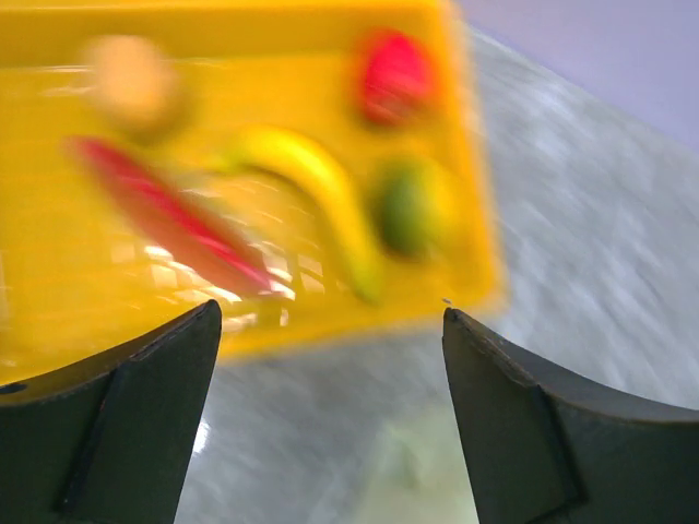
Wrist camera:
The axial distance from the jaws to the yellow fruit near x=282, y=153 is 18.1 cm.
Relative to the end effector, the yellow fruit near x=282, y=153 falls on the left.
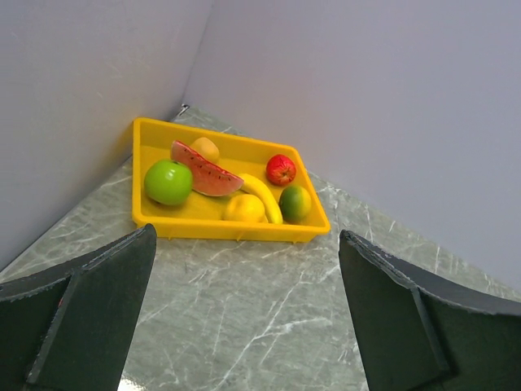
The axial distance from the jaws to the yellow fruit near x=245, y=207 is 26.3 cm.
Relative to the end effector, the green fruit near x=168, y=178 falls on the left.
